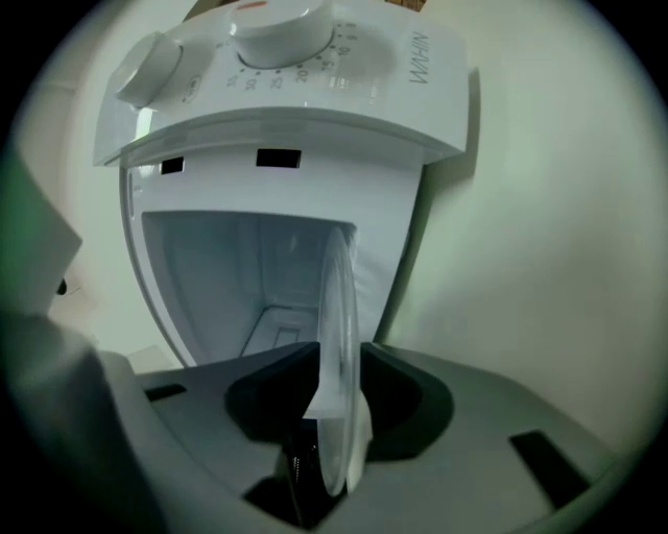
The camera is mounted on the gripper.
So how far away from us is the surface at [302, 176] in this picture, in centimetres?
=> 8.2 centimetres.
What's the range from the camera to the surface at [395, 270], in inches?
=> 4.6 inches.
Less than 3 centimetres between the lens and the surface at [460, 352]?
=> No.
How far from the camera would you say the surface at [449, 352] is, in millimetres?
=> 68 millimetres.
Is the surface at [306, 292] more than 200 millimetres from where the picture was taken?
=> Yes.
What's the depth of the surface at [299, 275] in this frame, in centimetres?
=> 40.1 centimetres.
